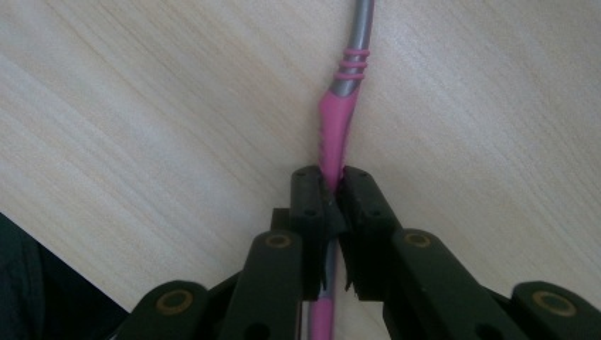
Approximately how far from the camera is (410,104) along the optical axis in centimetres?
10.2

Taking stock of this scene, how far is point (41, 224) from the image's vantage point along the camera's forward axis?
0.390ft

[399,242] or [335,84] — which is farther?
[335,84]

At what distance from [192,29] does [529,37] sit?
106mm

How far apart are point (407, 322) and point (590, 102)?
9.7 centimetres

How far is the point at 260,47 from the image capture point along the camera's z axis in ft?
0.325

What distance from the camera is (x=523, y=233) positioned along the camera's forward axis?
11.2cm

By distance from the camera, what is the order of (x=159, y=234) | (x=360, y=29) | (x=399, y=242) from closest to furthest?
(x=399, y=242)
(x=360, y=29)
(x=159, y=234)

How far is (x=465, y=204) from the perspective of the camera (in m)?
0.110

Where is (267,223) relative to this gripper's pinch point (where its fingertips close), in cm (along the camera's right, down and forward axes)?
(-2.1, 1.3, 0.3)

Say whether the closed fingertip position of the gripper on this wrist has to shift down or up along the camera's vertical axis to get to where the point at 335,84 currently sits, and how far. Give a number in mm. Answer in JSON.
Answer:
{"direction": "up", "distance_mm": 34}

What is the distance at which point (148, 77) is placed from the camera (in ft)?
0.337

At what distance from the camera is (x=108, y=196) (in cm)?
11.5

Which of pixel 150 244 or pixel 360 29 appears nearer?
pixel 360 29

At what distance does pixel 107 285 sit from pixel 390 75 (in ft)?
0.443

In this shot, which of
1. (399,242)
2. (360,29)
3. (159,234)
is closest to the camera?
(399,242)

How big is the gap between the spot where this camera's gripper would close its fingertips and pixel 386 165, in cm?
2.3

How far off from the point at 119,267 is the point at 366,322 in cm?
10.2

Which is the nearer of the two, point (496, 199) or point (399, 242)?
point (399, 242)

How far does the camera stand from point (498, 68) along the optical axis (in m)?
0.098

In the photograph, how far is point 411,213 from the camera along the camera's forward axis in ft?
0.367

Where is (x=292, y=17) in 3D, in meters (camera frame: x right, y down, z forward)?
(-0.002, -0.048, 0.097)

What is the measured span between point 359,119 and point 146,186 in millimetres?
80

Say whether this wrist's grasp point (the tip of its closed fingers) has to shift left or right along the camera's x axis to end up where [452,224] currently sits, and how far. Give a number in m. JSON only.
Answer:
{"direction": "right", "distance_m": 0.047}

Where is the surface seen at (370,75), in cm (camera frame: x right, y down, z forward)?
(2.3, -3.1, 10.0)

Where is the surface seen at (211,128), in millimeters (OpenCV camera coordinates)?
(-30, -14, 107)

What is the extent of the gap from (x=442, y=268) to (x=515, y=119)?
71 mm
